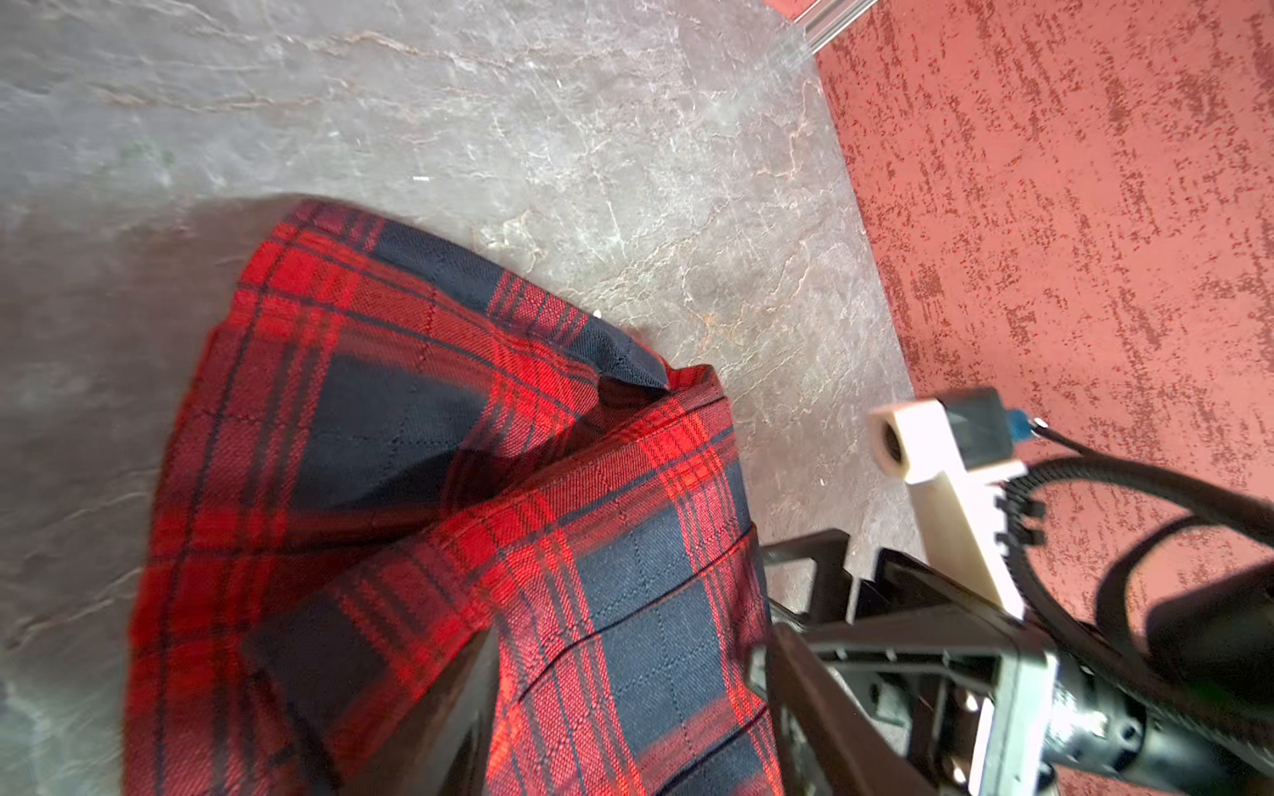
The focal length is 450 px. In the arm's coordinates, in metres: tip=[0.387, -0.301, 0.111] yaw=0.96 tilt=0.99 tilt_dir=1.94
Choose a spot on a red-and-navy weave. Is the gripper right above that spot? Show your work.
Red-and-navy weave: pixel (440, 462)
Spot straight below the gripper: (514, 623)
Gap right in the image ≈ -0.015 m
Gap up in the image ≈ 0.048 m
Image right, in the arm's axes = (cos(yaw), sin(yaw)) = (cos(0.96), sin(0.96)) = (0.574, 0.819)
Image up, in the arm's axes = (-sin(yaw), cos(yaw)) = (-0.819, 0.574)
Move = gap right · image right + gap up · image up = -0.015 · (0.574, 0.819) + 0.048 · (-0.819, 0.574) = (-0.048, 0.015) m
New position = tip + move = (0.387, -0.301) + (-0.048, 0.015) = (0.339, -0.286) m
Length of the move = √((-0.048)² + 0.015²) = 0.050 m
Lined up (within 0.02 m)? 0.050 ≥ 0.02, so no
